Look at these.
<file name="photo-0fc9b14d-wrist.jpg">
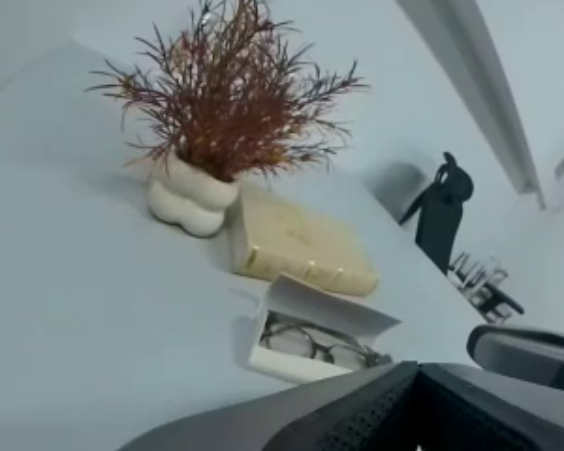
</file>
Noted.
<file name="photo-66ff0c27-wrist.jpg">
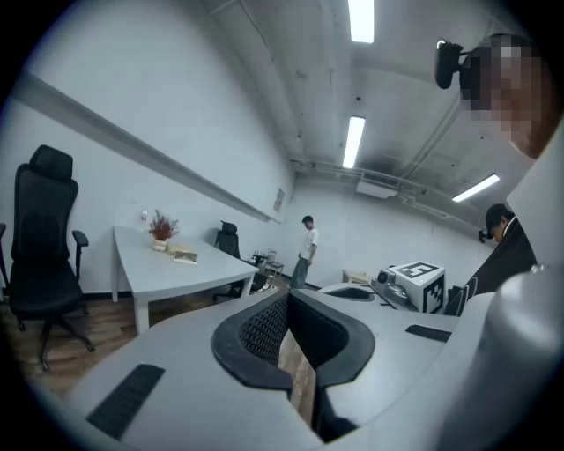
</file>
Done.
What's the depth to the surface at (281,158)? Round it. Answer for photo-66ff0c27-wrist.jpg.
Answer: Approx. 275 cm.
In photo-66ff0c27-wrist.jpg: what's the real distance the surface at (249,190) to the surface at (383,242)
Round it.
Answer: Approx. 332 cm.
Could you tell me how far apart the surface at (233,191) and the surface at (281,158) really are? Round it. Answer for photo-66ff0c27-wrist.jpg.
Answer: Approx. 153 cm.
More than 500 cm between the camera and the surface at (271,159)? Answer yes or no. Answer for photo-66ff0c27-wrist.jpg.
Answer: No.
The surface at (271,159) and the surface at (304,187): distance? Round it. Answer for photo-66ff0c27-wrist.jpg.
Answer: Approx. 155 cm.
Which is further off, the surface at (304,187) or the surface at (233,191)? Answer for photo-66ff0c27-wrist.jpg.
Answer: The surface at (304,187).
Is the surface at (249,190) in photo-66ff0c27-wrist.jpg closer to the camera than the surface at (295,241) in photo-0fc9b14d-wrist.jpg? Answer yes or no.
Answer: No.
